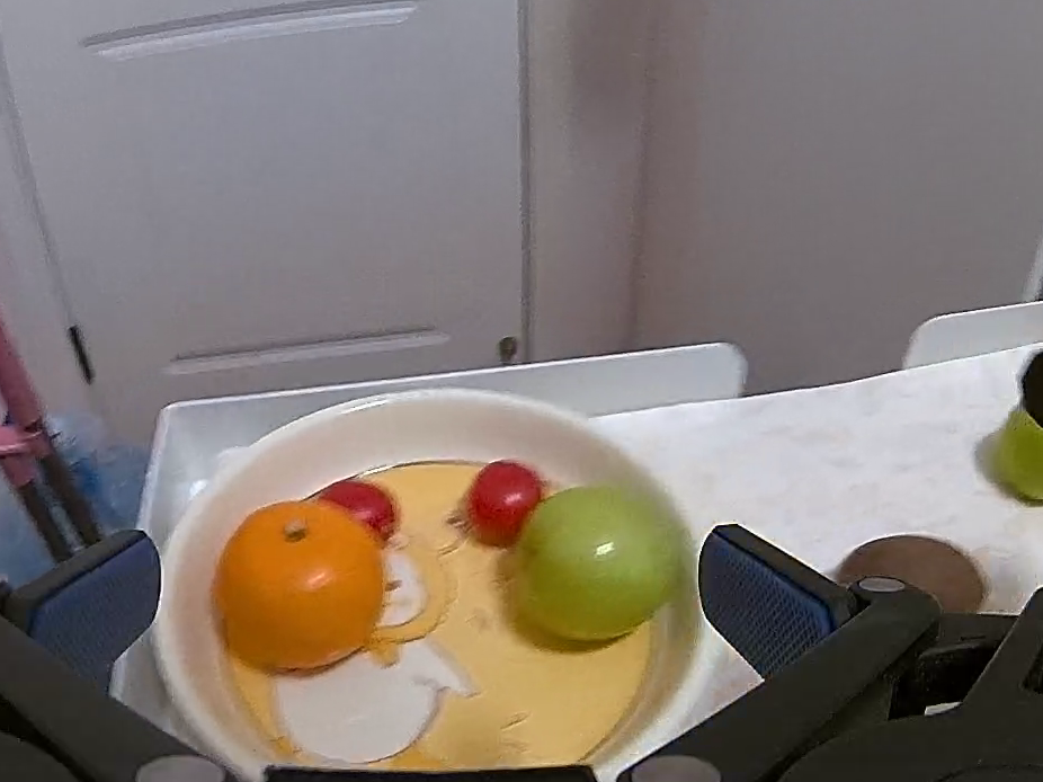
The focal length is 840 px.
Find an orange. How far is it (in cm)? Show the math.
Location: (301, 585)
Endpoints: (211, 596), (387, 580)
Apparent size = sqrt((387 - 211)^2 + (596 - 580)^2) = 177 px
Actual size: about 6.0 cm
Depth = focal length * actual size / apparent size = 840 * 6.0 / 177 = 28.5 cm
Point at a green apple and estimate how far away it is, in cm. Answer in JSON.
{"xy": [594, 562], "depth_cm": 26.3}
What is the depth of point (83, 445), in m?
0.852
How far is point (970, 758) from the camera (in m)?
0.055
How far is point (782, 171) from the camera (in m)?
0.841
